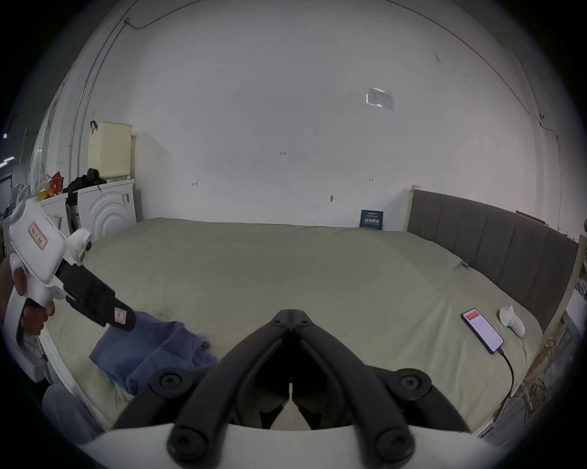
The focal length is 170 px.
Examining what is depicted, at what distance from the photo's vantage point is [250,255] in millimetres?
633

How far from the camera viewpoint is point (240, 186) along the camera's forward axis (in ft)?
3.621

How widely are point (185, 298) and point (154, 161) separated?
133.2 centimetres

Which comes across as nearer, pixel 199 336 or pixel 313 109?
pixel 199 336

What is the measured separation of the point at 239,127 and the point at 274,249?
2.864 ft

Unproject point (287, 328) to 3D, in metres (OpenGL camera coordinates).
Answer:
(-0.003, -0.050, -0.084)

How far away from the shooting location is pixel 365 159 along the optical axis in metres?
1.034

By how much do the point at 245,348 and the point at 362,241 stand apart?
86.0 centimetres

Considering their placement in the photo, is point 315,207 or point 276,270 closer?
point 276,270

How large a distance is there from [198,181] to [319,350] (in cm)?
131.3

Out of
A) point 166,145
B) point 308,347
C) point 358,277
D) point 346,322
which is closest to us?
point 308,347

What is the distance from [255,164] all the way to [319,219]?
1.848 feet

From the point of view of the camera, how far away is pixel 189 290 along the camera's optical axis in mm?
393

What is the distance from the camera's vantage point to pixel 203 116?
3.106 ft

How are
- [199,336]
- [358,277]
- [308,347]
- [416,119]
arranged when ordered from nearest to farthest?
[308,347], [199,336], [358,277], [416,119]

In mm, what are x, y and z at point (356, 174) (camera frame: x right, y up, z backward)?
(417, 401, -1067)

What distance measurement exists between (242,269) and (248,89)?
1177 millimetres

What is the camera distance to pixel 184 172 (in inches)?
42.19

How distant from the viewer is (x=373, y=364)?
231 mm

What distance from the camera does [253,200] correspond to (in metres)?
1.131

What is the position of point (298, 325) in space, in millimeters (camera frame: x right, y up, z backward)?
(3, -49, -86)

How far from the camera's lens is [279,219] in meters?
1.165

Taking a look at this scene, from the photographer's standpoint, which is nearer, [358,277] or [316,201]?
[358,277]
